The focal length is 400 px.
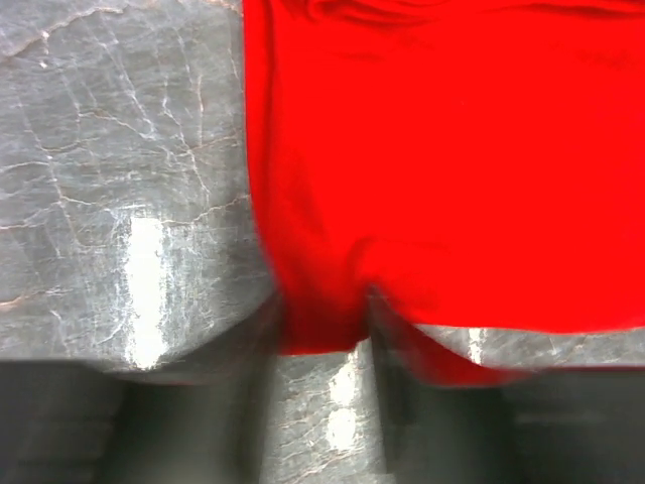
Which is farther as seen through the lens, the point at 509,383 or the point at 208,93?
the point at 208,93

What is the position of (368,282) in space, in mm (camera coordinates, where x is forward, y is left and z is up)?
(155, -16, -15)

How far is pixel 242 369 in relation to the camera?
0.258ft

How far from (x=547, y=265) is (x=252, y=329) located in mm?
135

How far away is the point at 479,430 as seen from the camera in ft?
0.152

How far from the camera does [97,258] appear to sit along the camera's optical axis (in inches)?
5.45

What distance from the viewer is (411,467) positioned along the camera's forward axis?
0.073 meters

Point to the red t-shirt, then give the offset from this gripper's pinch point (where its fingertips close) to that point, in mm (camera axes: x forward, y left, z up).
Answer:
[454,151], offset (11, -53, 56)

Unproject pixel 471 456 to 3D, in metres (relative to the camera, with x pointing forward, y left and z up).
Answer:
(0.049, -0.018, -0.027)

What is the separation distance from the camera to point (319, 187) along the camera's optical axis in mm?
149

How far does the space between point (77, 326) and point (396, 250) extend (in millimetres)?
120

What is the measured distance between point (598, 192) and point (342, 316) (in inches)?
4.93

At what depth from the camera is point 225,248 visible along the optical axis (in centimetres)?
14.8

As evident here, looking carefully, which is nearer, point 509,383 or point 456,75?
point 509,383

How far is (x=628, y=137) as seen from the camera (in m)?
0.173

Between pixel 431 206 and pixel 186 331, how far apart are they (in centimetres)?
10.7

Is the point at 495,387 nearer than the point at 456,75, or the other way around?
the point at 495,387

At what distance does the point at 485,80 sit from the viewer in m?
0.160
